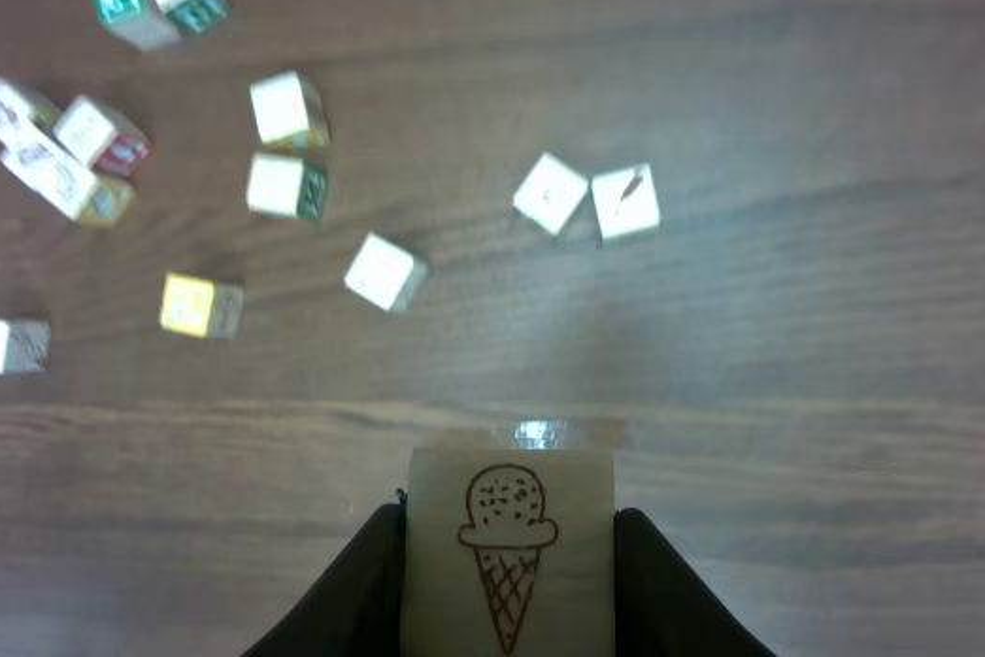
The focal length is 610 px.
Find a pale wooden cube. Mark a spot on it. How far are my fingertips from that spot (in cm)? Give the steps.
Where the fingertips would meet: at (526, 539), depth: about 9.5 cm
Pale wooden cube: at (2, 344), depth: about 36.2 cm
Ahead = object depth - fingertip depth = 36.2 - 9.5 = 26.7 cm
Right of the fingertips: about -31.4 cm
Down from the fingertips: about -1.7 cm
Straight-line distance = sqrt(ahead^2 + right^2 + down^2) = sqrt(26.7^2 + (-31.4)^2 + (-1.7)^2) = 41.3 cm
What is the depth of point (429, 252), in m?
0.360
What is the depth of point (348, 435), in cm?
36.4
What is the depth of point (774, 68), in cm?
33.6
